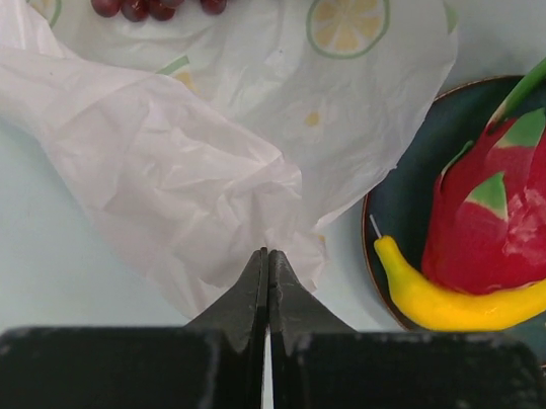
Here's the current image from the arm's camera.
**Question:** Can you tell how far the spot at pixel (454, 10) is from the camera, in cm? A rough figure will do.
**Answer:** 30 cm

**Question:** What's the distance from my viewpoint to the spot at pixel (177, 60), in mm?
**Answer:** 313 mm

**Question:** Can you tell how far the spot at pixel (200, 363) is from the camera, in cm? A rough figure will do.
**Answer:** 3 cm

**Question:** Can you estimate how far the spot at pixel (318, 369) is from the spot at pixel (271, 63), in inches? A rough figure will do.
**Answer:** 12 in

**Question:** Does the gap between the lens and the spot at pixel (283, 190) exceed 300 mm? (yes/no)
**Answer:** No

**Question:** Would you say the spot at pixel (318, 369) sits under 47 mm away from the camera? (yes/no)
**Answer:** Yes

